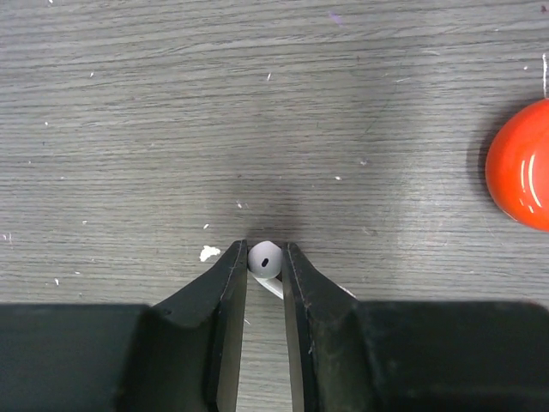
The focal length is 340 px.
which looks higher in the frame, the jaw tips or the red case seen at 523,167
the red case seen at 523,167

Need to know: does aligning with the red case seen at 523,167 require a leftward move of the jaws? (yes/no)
no

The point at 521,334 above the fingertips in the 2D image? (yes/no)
no

